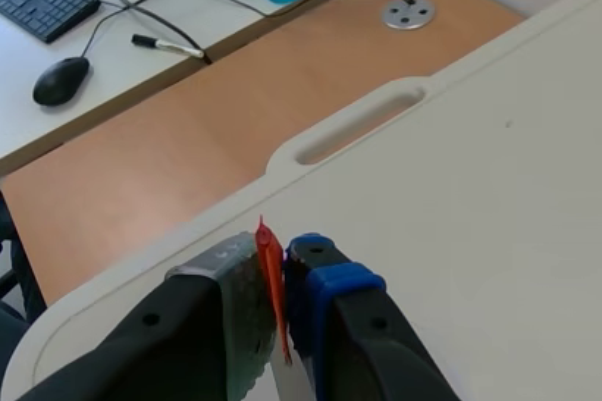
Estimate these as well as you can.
What's the grasp width for the mouse?
Options: 2.6 cm | 5.4 cm | 23.3 cm | 11.2 cm
Answer:
5.4 cm
The keyboard — depth?
Options: 94.9 cm | 9.3 cm | 43.7 cm | 20.1 cm
Answer:
94.9 cm
Need depth of the metal plate from the camera.
Options: 56.7 cm | 80.0 cm
Answer:
80.0 cm
